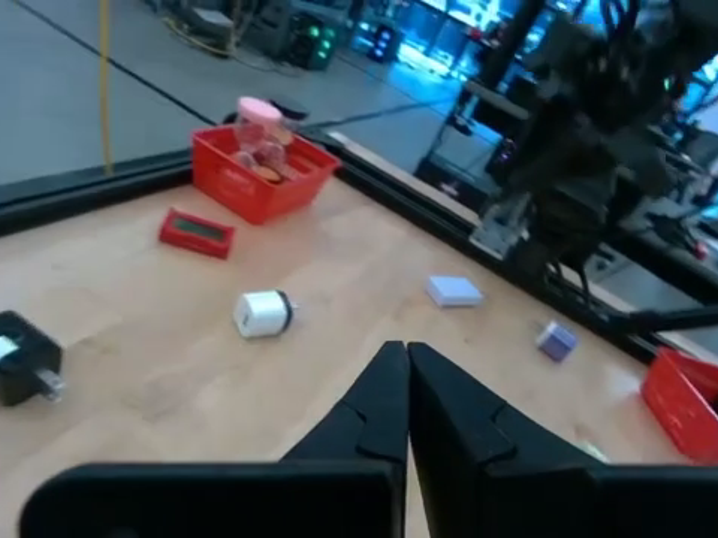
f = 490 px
- What is the distance between the camera and the spot at pixel x=388, y=177?
- 0.725 m
- depth of the spot at pixel x=189, y=73
- 3.210 m
- At what distance from the camera does the spot at pixel x=281, y=73 appear?
- 4.113 m
- Tell me the distance from the viewpoint to the spot at pixel x=27, y=30.
- 2.746 m
- Work out how far the spot at pixel x=48, y=359 is from the camera's viewpoint.
- 0.257 m
